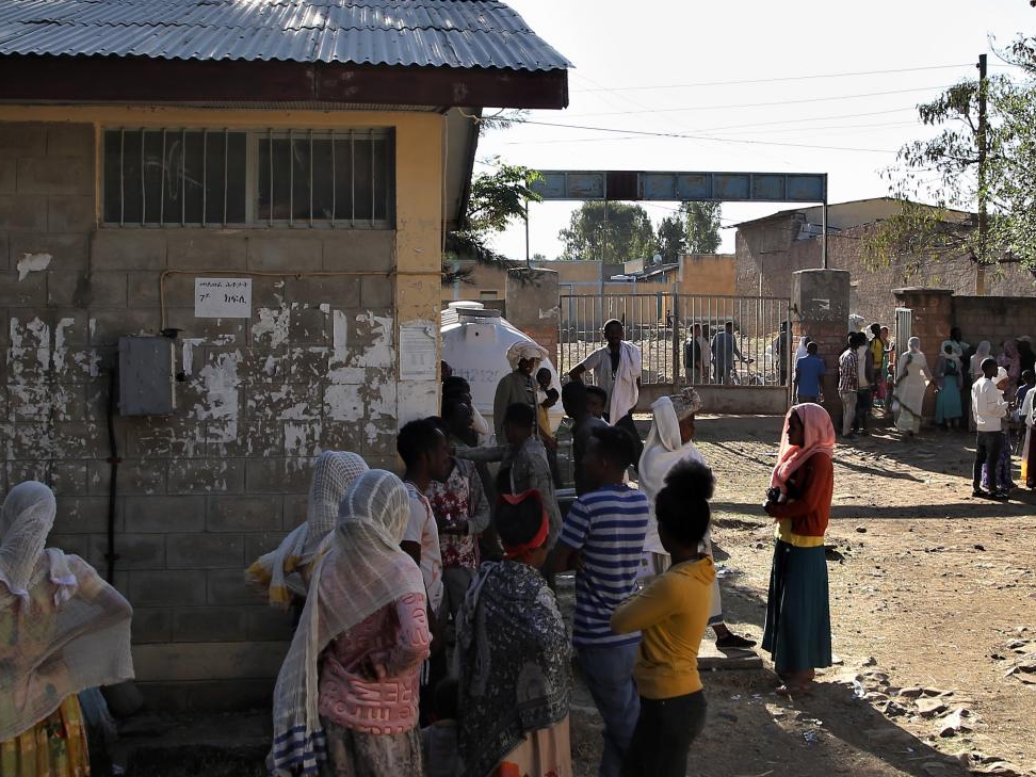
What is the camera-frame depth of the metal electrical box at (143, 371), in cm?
634.4
